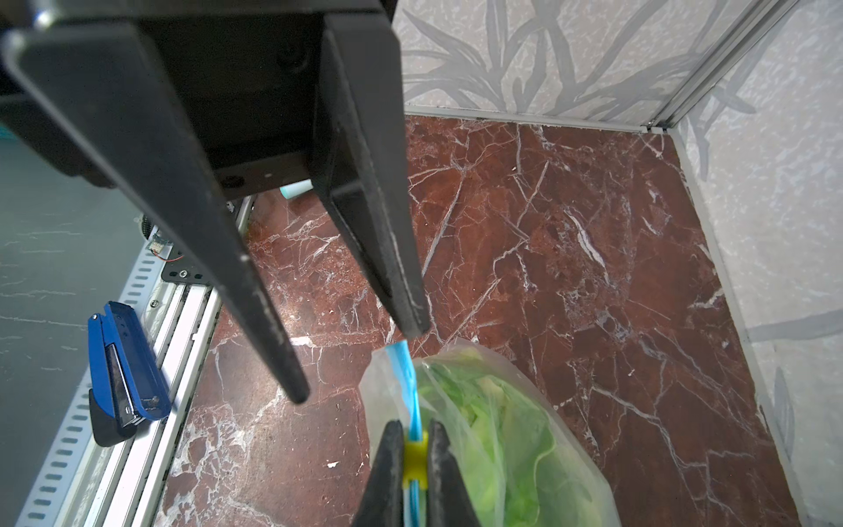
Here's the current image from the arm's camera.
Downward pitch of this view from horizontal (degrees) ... 66
